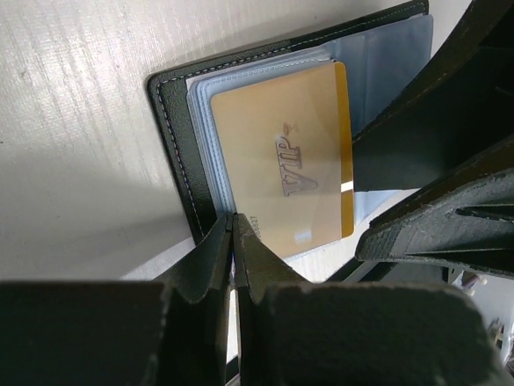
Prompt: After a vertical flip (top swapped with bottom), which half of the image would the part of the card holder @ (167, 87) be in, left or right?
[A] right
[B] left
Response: [B] left

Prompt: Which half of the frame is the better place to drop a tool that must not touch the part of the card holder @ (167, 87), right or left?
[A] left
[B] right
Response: [B] right

